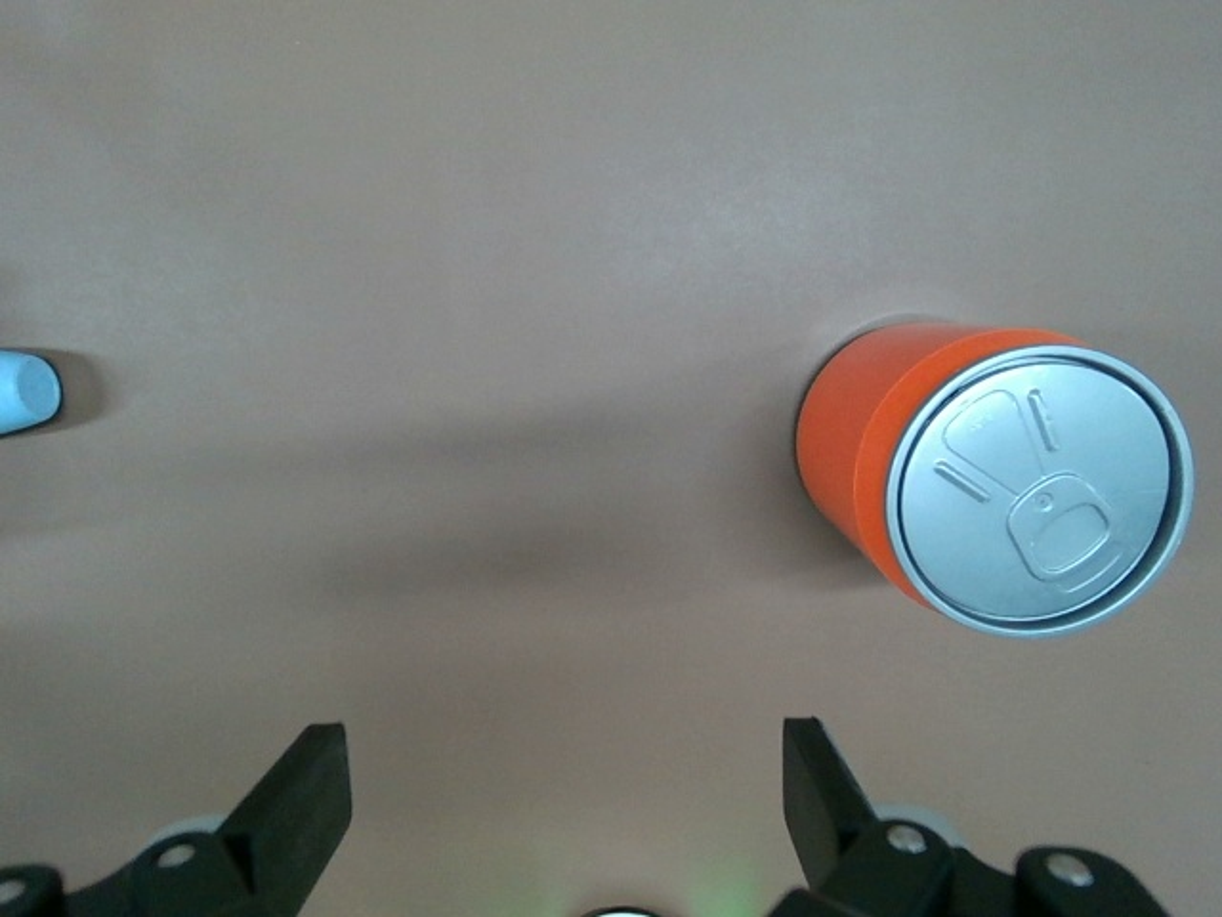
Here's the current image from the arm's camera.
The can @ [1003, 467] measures 16 cm across.
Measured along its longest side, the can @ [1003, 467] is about 25 cm.
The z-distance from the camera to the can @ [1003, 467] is 41 cm.
